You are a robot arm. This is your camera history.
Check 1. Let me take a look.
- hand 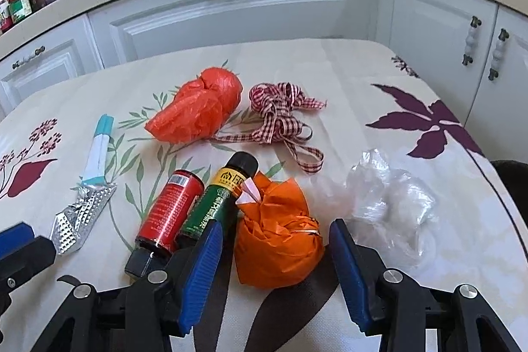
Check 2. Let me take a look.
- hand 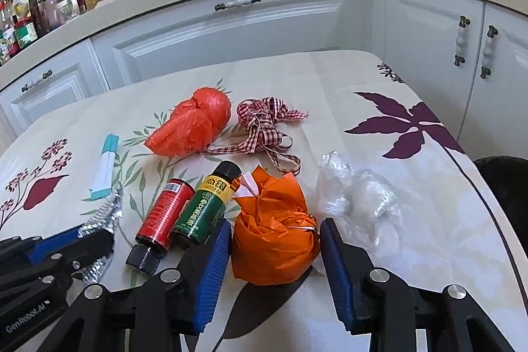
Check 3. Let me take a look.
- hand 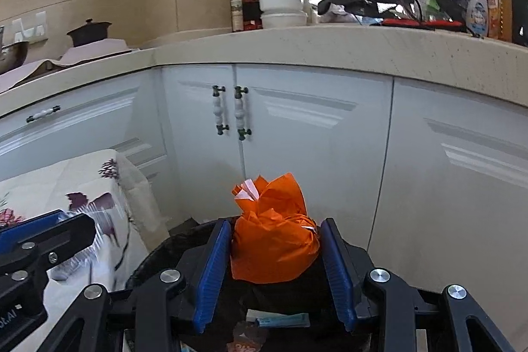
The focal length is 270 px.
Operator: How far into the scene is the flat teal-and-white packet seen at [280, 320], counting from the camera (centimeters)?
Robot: 33.3 centimetres
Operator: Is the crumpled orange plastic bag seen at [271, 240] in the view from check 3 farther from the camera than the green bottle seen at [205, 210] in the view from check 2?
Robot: no
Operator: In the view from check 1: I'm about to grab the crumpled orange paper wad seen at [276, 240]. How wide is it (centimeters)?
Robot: 3.6 centimetres
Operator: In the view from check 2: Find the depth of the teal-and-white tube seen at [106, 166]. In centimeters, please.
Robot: 22.6 centimetres
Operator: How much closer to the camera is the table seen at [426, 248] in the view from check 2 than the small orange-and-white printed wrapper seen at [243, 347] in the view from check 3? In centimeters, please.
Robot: 16.2 centimetres
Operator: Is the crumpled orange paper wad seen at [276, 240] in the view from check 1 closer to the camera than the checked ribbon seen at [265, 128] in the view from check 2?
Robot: yes
